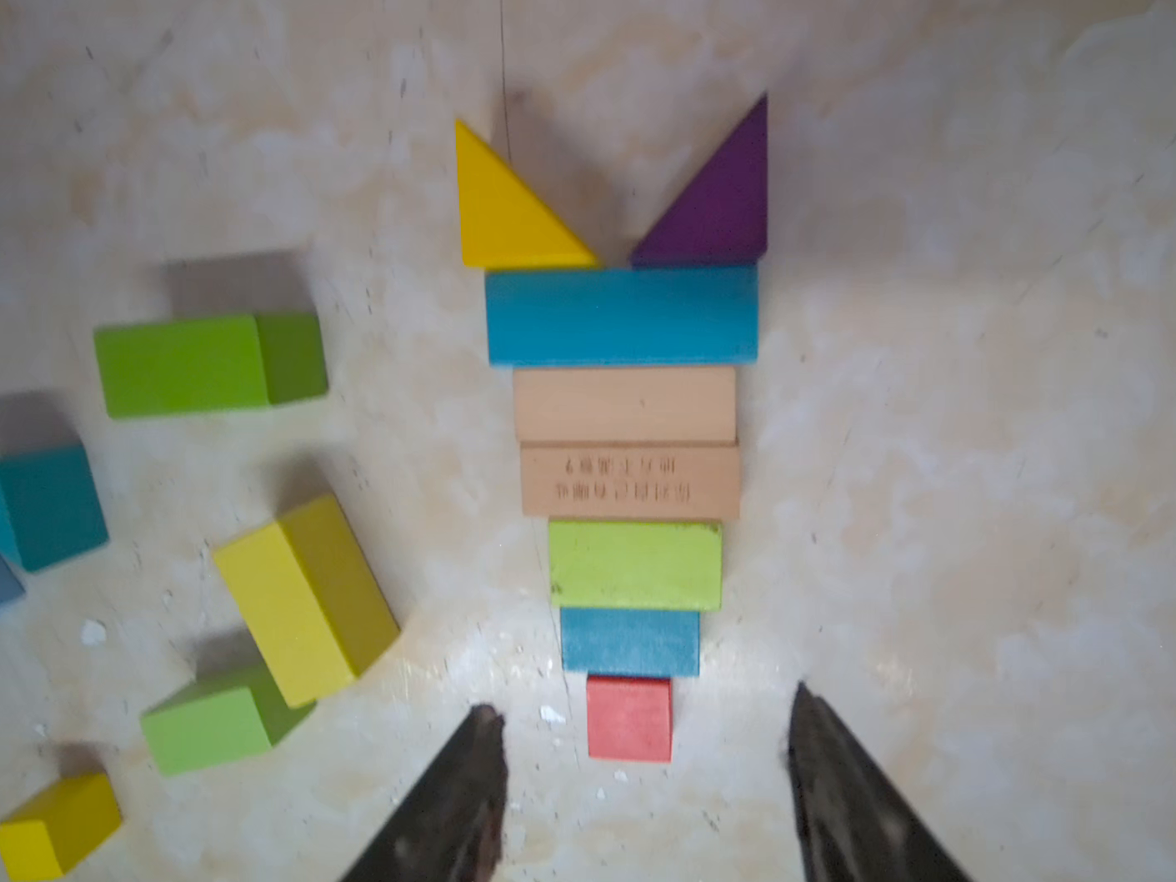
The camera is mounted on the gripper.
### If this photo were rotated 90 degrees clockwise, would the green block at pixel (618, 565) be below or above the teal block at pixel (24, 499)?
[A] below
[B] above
A

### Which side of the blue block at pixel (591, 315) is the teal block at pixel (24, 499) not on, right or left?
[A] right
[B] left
A

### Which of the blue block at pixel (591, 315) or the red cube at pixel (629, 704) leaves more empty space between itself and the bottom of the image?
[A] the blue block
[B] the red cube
A

